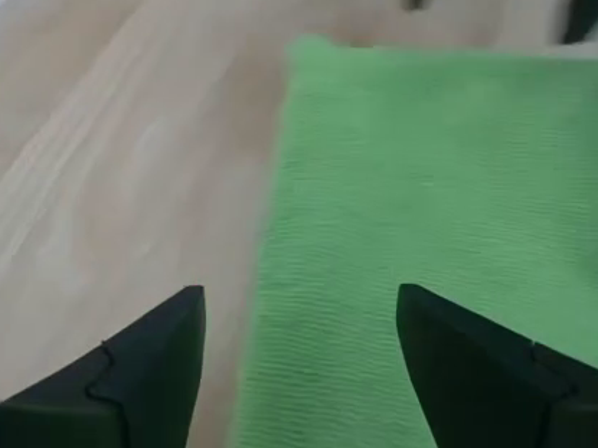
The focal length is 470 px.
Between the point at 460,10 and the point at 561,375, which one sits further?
the point at 460,10

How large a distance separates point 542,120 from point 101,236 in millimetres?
162

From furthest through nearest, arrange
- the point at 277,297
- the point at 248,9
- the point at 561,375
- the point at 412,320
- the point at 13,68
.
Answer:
the point at 248,9
the point at 13,68
the point at 277,297
the point at 412,320
the point at 561,375

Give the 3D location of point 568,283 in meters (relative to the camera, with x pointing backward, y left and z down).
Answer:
(-0.158, -0.087, 0.019)

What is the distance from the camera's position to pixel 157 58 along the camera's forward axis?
17.7 centimetres

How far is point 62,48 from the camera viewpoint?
0.17 m

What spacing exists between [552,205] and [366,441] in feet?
0.34

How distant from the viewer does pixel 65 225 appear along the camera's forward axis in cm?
14.5

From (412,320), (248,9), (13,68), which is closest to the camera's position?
(412,320)

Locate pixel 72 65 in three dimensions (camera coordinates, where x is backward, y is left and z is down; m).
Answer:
(-0.169, 0.086, -0.060)

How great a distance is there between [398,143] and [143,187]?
92 mm

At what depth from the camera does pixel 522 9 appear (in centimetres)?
21.8

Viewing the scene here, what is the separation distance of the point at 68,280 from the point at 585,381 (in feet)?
0.43

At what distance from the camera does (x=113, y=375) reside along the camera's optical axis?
0.204 feet

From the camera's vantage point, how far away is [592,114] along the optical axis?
0.587 feet

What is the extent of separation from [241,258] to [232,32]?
97 mm

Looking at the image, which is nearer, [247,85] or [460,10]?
[247,85]

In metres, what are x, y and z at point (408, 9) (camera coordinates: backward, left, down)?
(-0.208, -0.047, -0.094)

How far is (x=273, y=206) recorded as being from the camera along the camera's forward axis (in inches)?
6.17

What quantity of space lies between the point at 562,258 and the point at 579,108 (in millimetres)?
60

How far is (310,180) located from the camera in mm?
162

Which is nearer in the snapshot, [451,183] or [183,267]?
[183,267]

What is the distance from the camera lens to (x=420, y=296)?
3.97 inches
